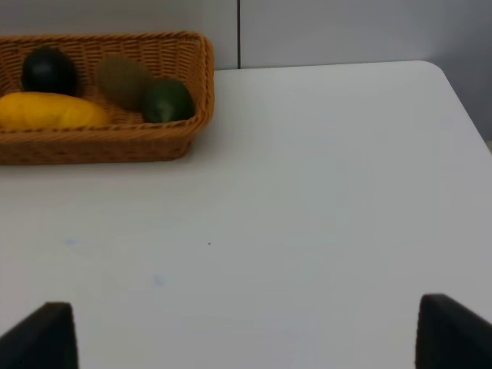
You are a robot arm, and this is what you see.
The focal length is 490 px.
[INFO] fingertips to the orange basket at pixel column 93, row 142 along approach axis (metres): 0.362
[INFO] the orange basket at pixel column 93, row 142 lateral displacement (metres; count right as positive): -0.137
